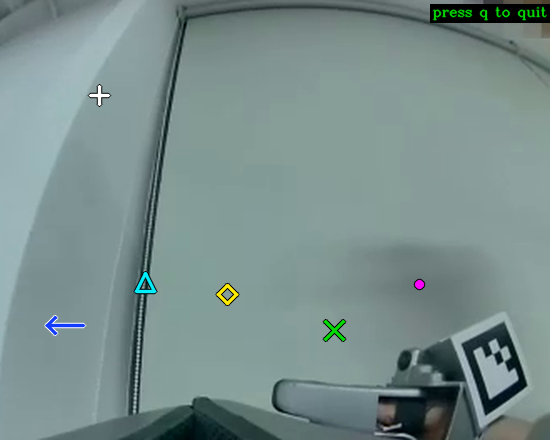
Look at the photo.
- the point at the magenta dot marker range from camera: 0.38 m
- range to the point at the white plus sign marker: 0.31 m
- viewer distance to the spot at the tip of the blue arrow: 0.16 m
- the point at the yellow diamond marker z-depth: 0.35 m
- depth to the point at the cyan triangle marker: 0.34 m
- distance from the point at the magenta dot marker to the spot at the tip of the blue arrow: 0.49 m
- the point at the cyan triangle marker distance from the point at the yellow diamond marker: 0.13 m
